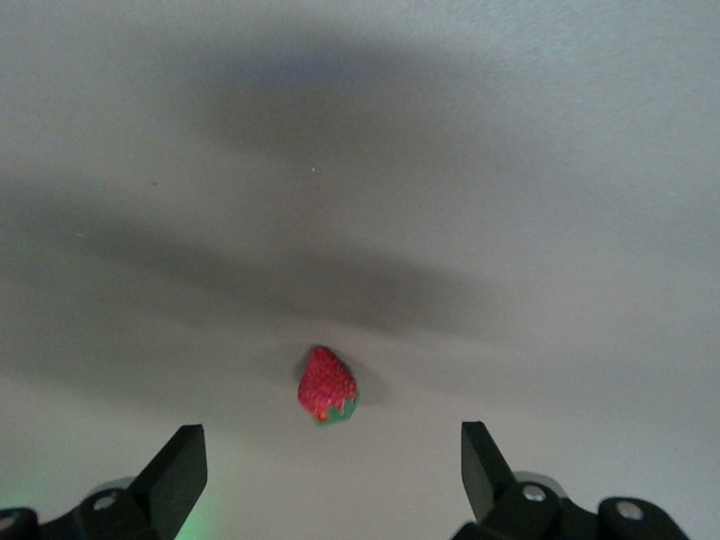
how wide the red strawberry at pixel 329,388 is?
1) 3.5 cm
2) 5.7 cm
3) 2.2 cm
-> 1
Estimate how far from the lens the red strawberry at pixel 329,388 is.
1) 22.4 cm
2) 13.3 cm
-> 1
